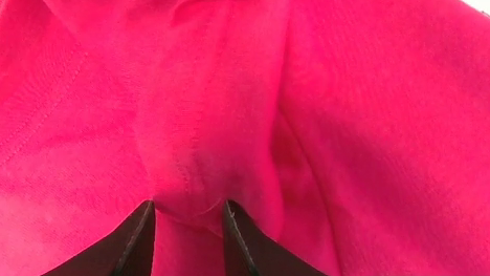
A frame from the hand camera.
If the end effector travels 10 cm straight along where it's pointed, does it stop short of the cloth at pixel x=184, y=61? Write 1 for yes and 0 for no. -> 0
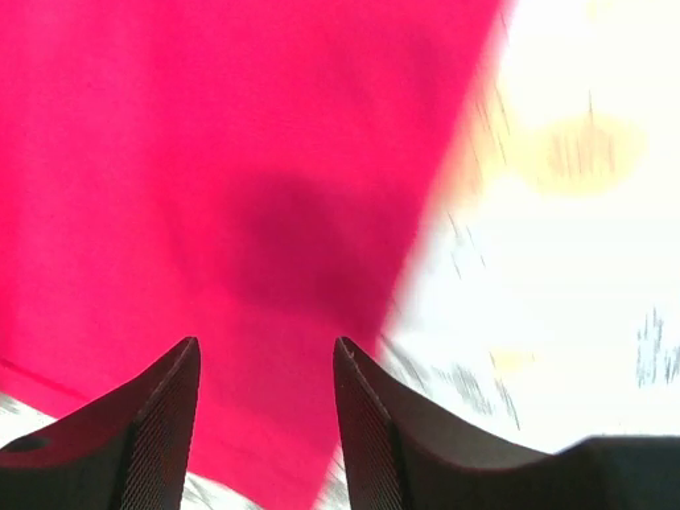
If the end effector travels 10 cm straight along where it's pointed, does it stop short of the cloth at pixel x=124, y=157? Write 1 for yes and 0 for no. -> 0
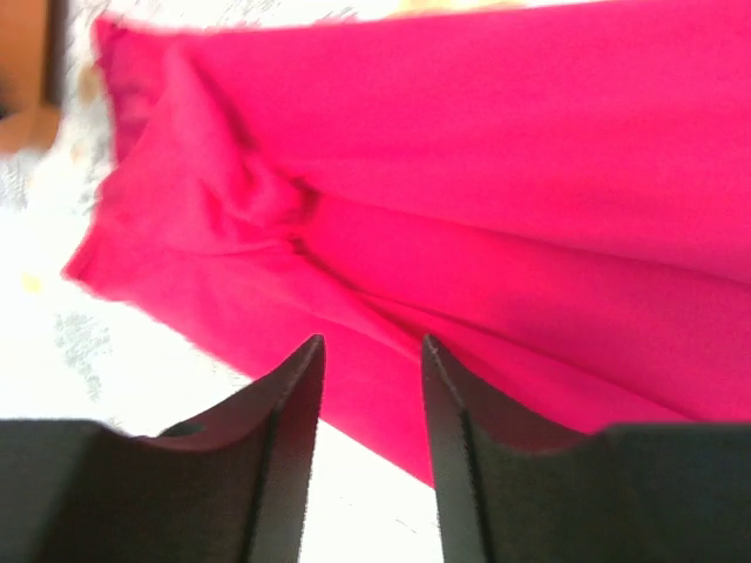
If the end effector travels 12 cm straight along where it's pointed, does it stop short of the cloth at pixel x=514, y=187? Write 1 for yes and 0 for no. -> 0
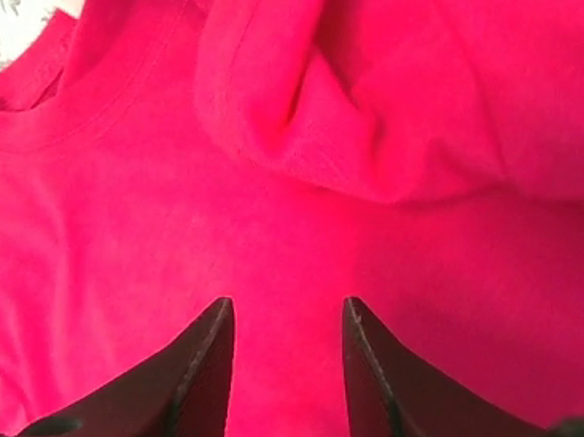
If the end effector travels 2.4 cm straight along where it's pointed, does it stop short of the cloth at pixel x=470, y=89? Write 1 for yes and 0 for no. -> 1
